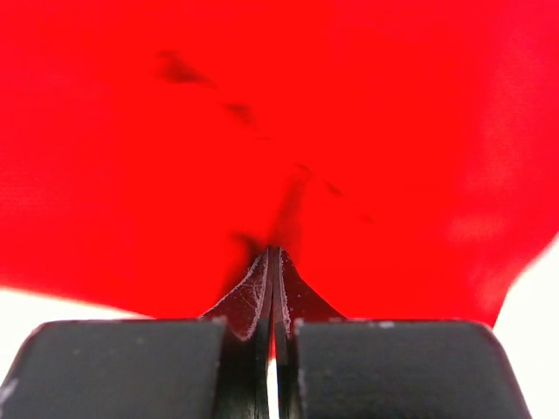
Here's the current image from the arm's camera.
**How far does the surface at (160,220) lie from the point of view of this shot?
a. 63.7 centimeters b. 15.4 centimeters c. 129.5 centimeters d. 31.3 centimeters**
b

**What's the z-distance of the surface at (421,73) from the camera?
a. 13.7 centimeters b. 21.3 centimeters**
a

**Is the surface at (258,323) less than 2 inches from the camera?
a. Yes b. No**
b

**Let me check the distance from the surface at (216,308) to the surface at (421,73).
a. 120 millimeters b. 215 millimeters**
a

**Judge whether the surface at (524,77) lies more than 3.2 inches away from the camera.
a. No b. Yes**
b

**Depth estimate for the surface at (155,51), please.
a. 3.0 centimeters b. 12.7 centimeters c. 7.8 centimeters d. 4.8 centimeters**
b

